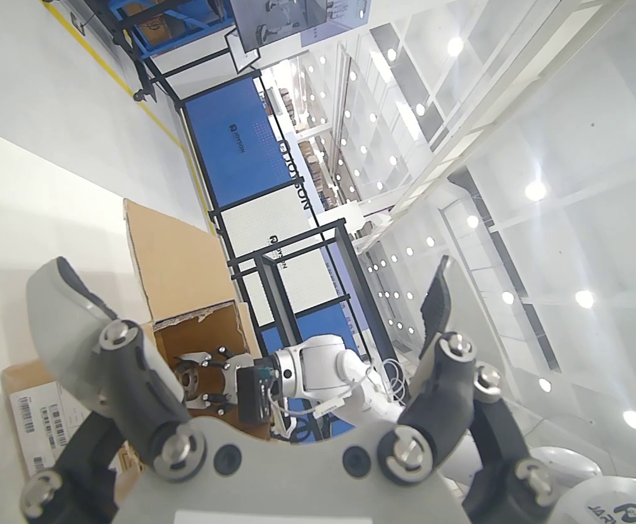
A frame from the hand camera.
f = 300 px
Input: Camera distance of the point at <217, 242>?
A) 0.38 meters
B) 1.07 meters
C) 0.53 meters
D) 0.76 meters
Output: C) 0.53 meters
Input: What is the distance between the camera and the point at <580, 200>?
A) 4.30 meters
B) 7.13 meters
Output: A) 4.30 meters
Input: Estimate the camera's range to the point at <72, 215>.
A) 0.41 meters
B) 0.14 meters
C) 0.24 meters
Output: A) 0.41 meters
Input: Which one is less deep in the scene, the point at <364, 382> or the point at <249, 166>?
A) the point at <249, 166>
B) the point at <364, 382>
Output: B) the point at <364, 382>
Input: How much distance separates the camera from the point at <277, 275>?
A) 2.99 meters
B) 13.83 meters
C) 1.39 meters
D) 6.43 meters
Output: C) 1.39 meters
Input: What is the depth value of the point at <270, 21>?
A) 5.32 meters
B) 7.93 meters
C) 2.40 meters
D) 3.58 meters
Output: C) 2.40 meters
